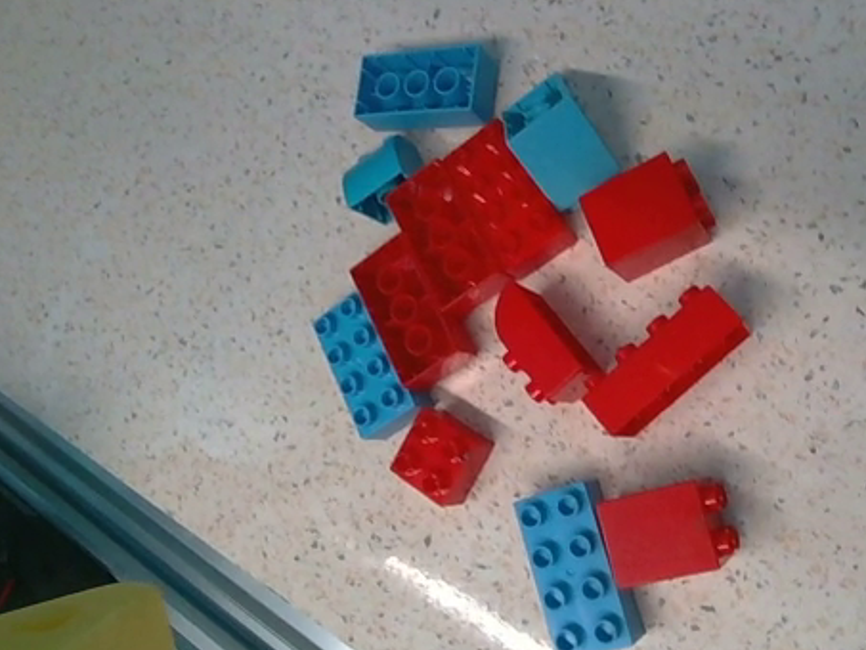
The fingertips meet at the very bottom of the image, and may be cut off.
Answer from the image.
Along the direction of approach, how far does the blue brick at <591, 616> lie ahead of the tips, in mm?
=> 140mm
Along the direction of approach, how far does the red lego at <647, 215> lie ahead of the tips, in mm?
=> 207mm
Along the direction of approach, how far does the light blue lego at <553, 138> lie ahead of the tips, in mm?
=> 239mm
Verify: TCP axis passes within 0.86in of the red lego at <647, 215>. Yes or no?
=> no
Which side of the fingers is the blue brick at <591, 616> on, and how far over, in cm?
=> right by 3.0cm
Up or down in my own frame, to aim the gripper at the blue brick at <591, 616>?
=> down
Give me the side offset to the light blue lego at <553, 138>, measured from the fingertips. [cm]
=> right by 1.6cm
